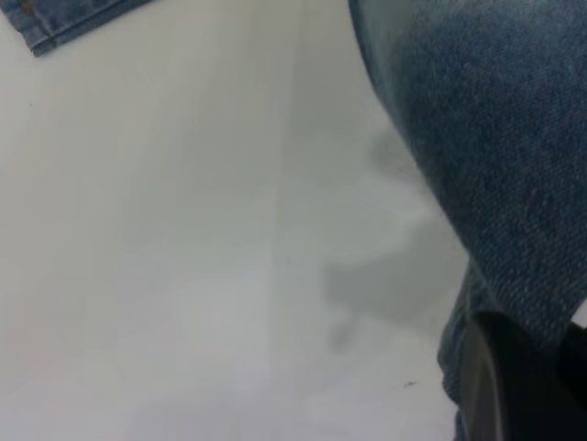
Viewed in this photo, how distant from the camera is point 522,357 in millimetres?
105

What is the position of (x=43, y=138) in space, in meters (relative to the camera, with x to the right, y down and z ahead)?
(-0.155, -0.053, 0.345)

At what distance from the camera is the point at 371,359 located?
304 millimetres

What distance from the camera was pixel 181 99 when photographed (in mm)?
323

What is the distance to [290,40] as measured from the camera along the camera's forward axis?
1.003ft

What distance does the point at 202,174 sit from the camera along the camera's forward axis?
0.323 m

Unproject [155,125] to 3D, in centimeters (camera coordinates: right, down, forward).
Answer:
(-8.3, -5.8, 32.8)

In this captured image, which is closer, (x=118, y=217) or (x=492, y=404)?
(x=492, y=404)

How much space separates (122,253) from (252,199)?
0.288ft

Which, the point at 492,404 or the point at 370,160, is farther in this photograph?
the point at 370,160

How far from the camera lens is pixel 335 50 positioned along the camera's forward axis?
0.300 meters

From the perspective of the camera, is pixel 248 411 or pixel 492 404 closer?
pixel 492 404

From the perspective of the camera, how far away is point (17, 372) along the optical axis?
360mm

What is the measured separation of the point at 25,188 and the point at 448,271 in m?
0.257

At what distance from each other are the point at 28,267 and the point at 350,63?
23.2 cm

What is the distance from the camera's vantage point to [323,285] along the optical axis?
0.309 metres

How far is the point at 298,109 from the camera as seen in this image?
307 mm

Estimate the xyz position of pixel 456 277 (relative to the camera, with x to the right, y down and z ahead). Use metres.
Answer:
(0.081, 0.026, 0.291)

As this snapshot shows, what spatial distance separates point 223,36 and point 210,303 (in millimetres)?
151

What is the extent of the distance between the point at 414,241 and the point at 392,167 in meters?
0.040

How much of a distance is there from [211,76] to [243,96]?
2.2 cm
